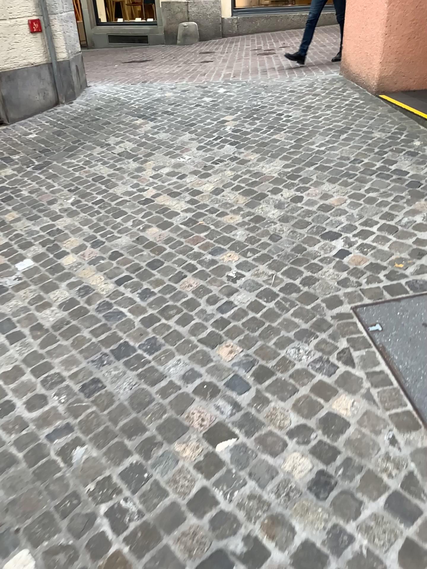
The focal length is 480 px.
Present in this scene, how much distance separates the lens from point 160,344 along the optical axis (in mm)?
2115

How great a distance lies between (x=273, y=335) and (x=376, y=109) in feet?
9.93

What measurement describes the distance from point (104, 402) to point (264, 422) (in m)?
0.64

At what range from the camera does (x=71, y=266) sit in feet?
9.06

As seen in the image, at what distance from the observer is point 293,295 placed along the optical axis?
7.42 ft

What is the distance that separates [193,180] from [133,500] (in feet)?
8.02

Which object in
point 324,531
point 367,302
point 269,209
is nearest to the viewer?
point 324,531

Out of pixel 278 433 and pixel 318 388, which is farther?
pixel 318 388

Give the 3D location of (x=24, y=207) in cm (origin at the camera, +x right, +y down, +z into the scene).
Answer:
(-141, -54, 355)

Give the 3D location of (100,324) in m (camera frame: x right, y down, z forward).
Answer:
(-0.54, 0.22, 2.28)

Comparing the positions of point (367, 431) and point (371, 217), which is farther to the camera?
point (371, 217)

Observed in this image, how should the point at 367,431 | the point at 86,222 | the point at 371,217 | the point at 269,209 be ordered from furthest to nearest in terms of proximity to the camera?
the point at 86,222 > the point at 269,209 > the point at 371,217 > the point at 367,431

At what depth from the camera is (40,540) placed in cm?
145

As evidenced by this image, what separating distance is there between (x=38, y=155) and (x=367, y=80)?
3.32 meters

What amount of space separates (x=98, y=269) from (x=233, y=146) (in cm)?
180

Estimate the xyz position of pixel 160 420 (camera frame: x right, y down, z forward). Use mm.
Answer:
(-195, 527, 1766)

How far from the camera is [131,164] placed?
12.9 ft

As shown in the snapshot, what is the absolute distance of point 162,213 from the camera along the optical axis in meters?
3.14

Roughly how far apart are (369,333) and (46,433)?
1.34 m

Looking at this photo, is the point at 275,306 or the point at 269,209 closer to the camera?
the point at 275,306

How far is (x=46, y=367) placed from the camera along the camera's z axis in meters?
2.09

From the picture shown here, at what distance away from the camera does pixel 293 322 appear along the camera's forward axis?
6.93 feet

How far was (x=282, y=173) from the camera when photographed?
11.1 feet
